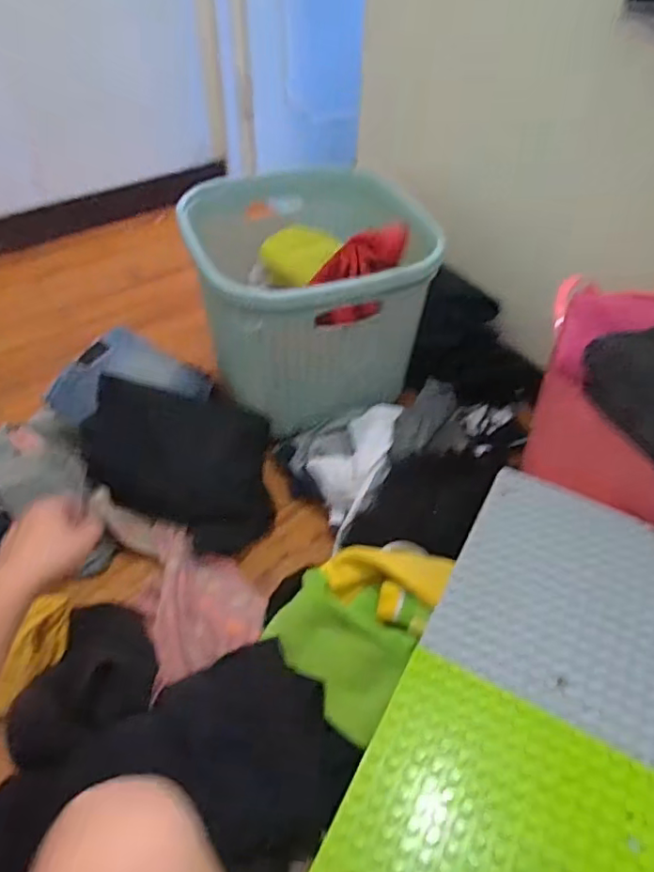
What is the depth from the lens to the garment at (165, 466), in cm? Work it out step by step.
Edges: (79, 440), (271, 440)
Actual span across the view: about 33.0 cm
Apparent span = 271 - 79 = 192 px
Focal length: about 570 px
Depth = focal length * actual span / apparent span = 570 * 33.0 / 192 = 98.0 cm
